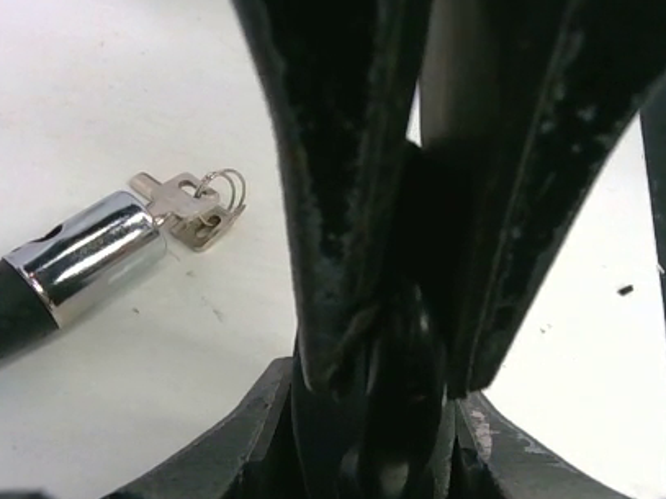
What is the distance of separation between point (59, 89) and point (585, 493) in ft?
0.826

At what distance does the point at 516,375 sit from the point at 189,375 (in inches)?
3.93

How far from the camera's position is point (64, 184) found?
0.758 feet

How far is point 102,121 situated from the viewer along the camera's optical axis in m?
0.252

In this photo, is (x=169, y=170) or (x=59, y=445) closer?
(x=59, y=445)

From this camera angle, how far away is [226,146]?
249 millimetres

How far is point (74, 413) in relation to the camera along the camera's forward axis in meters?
0.178

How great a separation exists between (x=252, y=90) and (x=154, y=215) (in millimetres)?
91

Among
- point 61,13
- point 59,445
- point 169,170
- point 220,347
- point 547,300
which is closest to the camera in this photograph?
point 59,445

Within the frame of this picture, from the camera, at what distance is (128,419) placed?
178mm

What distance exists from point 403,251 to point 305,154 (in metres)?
0.020

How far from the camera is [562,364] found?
0.200 meters

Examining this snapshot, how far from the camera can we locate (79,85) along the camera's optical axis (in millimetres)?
264

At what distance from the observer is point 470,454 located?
0.090 metres

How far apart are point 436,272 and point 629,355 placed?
168 millimetres

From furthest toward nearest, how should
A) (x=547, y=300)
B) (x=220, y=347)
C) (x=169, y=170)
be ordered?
(x=169, y=170) → (x=547, y=300) → (x=220, y=347)

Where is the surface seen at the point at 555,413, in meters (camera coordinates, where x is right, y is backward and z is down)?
(0.068, -0.189, 0.050)

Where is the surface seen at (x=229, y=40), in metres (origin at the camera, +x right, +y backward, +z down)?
(-0.045, -0.292, -0.092)

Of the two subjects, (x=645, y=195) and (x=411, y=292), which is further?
(x=645, y=195)

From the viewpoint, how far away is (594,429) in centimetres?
18.6

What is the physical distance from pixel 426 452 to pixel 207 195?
145 millimetres

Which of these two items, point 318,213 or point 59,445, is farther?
point 59,445

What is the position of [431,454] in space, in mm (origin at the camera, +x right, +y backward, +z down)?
(14, -87, 29)
